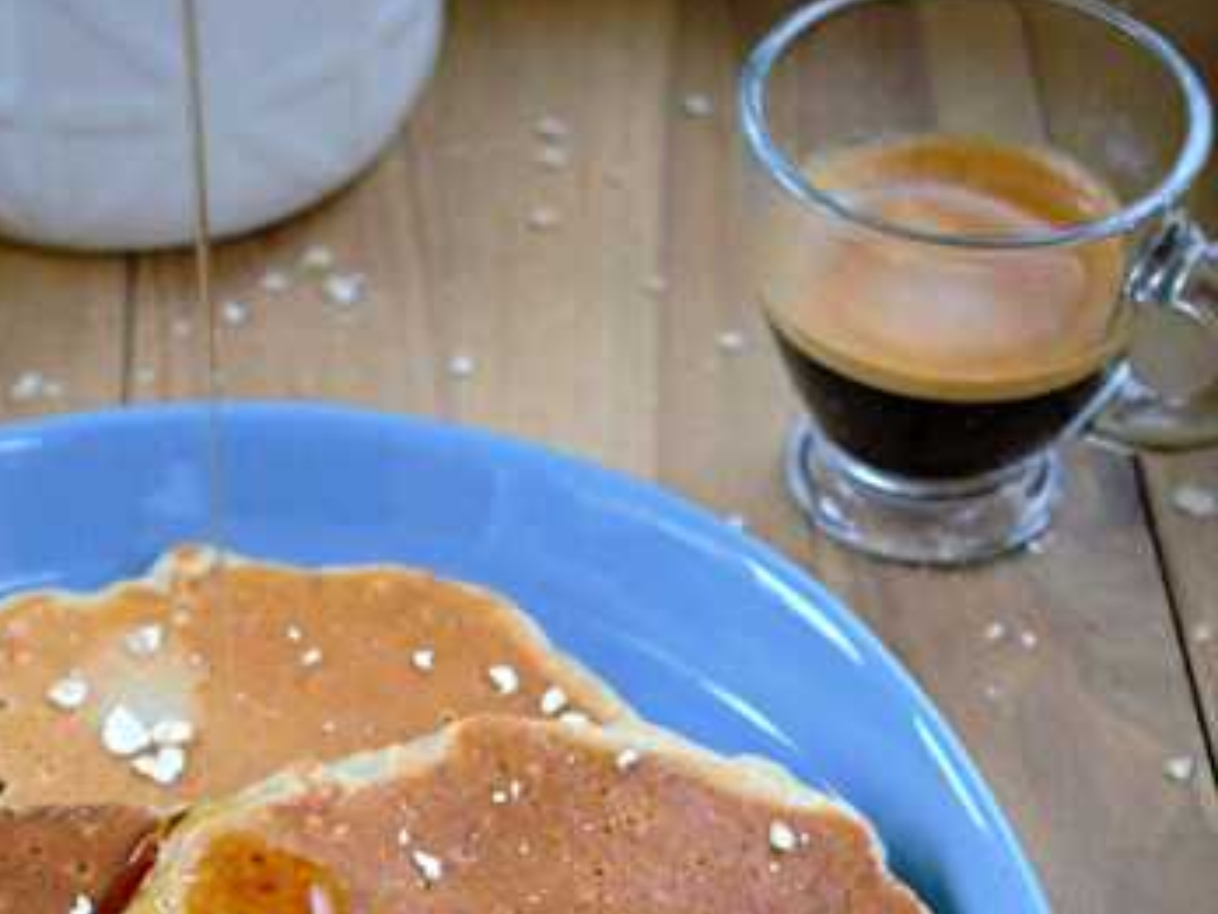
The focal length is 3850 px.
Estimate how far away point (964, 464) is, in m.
0.567
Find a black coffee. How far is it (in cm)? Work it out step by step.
Location: (950, 306)
Endpoints: (813, 414), (1104, 187)
Span in the image = √((1104 − 813)² + (414 − 187)²) = 369 px
Actual span ≈ 5.3 cm
Depth = focal length × actual span / span in the image = 3850 × 5.3 / 369 = 55.3 cm
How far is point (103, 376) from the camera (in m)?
0.591
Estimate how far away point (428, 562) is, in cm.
53.9
